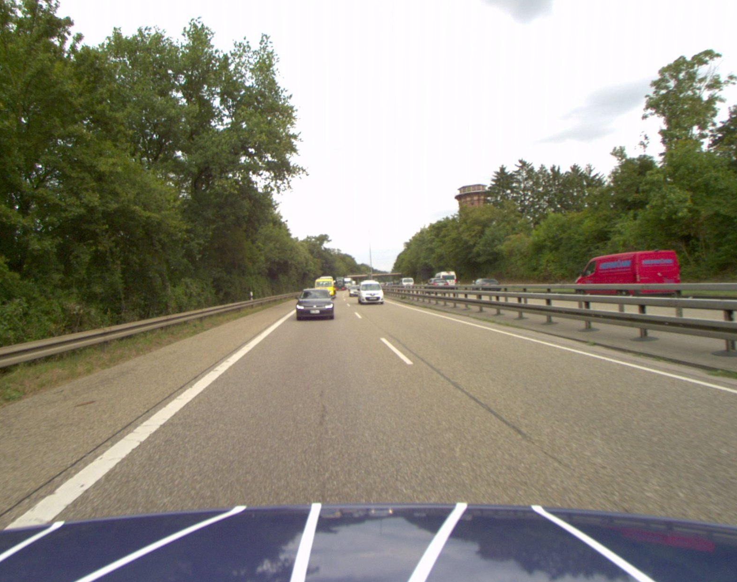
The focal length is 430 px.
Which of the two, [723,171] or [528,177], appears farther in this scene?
[528,177]

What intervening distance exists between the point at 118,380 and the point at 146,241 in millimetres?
11973

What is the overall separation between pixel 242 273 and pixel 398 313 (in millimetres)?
20514

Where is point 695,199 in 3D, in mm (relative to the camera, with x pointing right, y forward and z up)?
(20189, 29820, 5757)

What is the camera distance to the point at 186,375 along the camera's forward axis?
320 inches

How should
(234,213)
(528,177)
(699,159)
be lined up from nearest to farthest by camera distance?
(234,213) → (699,159) → (528,177)

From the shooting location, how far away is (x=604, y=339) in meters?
11.3

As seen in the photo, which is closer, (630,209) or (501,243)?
(630,209)

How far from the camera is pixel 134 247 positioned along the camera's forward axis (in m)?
18.1

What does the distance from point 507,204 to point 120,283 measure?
64.9 meters

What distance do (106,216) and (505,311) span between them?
49.3 ft

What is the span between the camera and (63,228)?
1279 cm

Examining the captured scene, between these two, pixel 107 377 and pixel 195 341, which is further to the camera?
pixel 195 341

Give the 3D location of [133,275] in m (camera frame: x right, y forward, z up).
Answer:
(-10.79, 18.31, 0.68)

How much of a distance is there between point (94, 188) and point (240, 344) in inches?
285

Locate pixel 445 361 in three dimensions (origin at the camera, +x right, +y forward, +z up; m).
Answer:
(1.50, 9.09, -1.45)

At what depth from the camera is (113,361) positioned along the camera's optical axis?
884cm

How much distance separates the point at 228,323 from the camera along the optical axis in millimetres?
19234

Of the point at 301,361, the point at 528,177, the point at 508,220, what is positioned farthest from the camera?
the point at 528,177

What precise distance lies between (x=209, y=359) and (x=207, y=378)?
7.17ft

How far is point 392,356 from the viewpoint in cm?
978

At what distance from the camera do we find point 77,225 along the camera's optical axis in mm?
14998

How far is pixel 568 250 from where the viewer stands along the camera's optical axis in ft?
150
